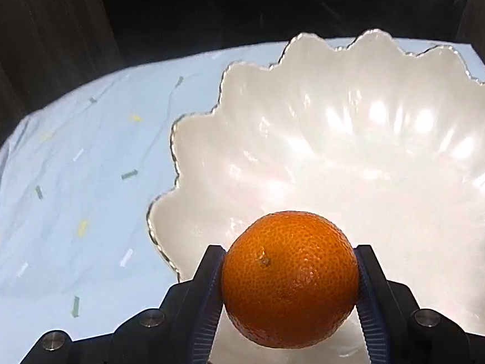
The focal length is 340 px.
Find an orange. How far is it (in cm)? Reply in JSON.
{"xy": [290, 271], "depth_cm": 9.3}
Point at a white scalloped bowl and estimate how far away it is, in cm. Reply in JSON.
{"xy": [426, 163], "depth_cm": 25.6}
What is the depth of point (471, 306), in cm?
18.8
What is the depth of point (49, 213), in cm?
22.7
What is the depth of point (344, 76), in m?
0.260
